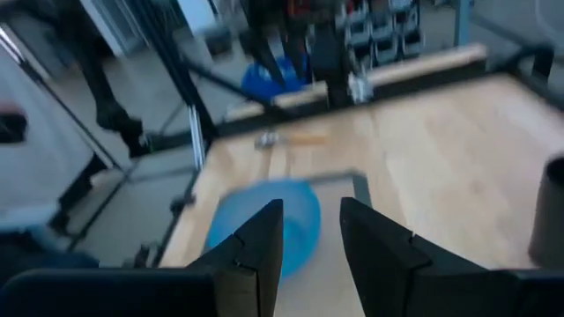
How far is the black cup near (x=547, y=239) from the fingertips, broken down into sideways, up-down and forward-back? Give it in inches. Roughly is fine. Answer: Move the gripper 10 in to the right, 5 in down and 6 in forward.
